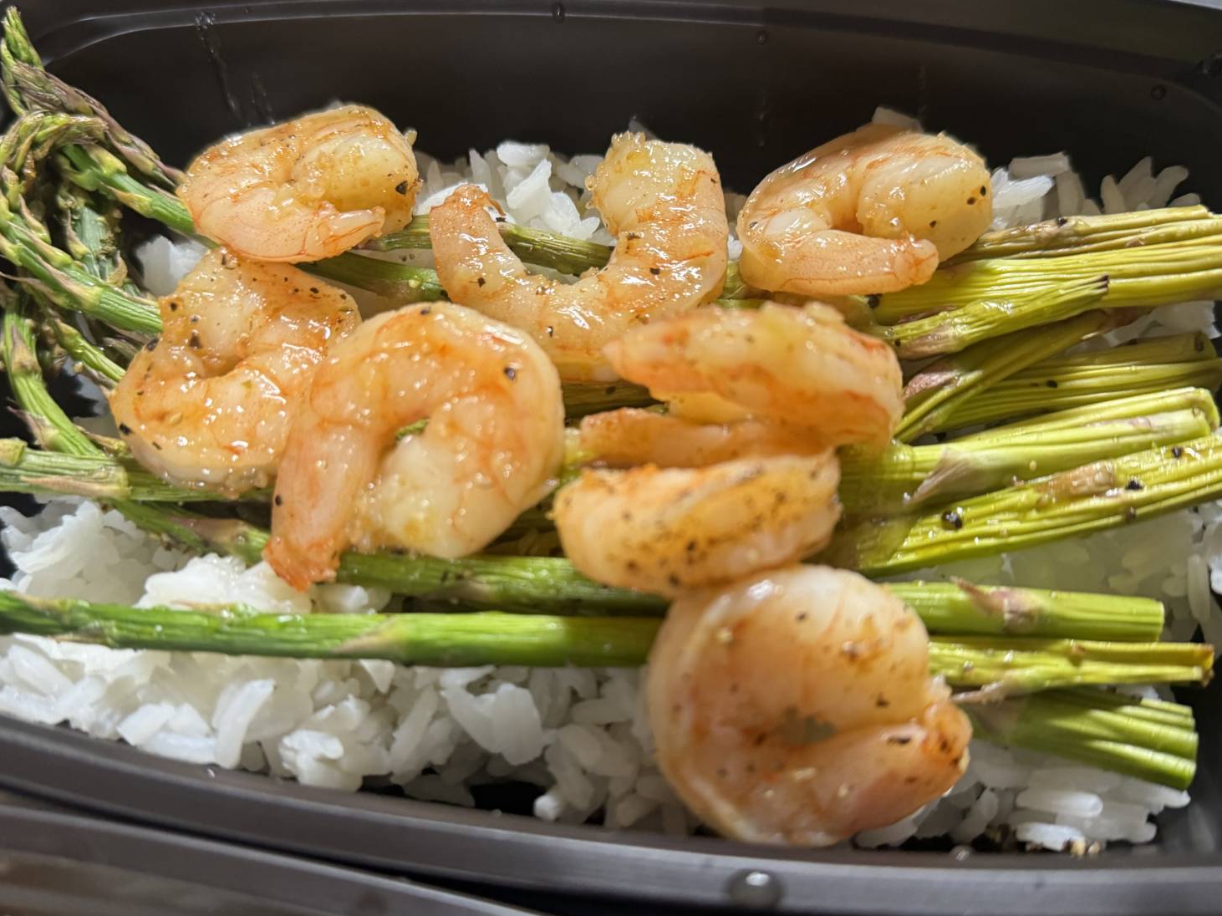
Looking at this photo, what's the depth of the white rice @ [534, 709], in m? Round it. Leave out the unit.
Answer:
0.16
The surface at [6, 770] is how far from the camera, in m? Round it. Leave out the unit.
Answer:
0.15
I'm wondering how far the white rice @ [534, 709] is from the asparagus spear @ [1078, 501]. Report lengths in m. Round it. Leave out the unit.
Answer:
0.08
Which would the camera see as farther away: the asparagus spear @ [1078, 501] or the cooked shrimp @ [802, 707]?
Answer:
asparagus spear
I'd like the distance from the camera to the surface at [300, 513]. Report lengths in m. Round it. Leave out the unit.
Answer:
0.15
Say which is nearer to the lens: the surface at [249, 8] or the surface at [766, 234].
Answer:
surface at [766, 234]
how far is it the surface at [766, 234] to the cooked shrimp @ [802, 707]
Report lengths in m. Round it. Leave out the unit.
Answer:
0.07
Please determine how far apart the surface at [300, 513] and the surface at [6, 770] are. Report lengths in m. Round it. Leave out the unit.
Answer:
0.05
